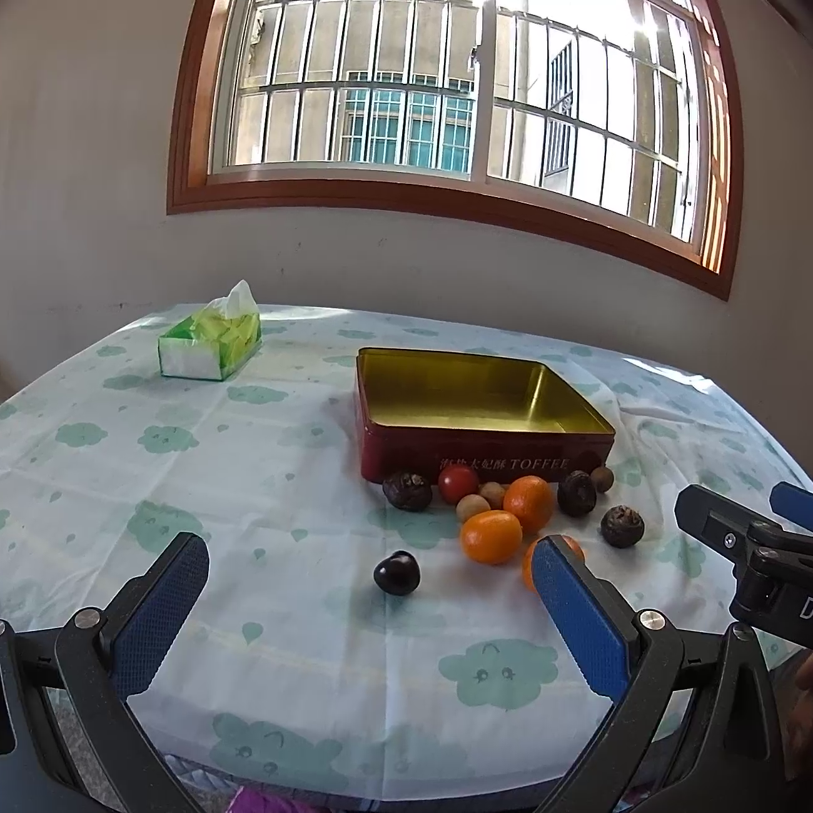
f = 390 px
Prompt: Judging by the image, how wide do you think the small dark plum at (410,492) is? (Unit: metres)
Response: 0.035 m.

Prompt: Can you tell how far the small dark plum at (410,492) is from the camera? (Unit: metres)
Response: 0.269 m.

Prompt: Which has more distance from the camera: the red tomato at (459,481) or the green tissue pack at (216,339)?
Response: The green tissue pack.

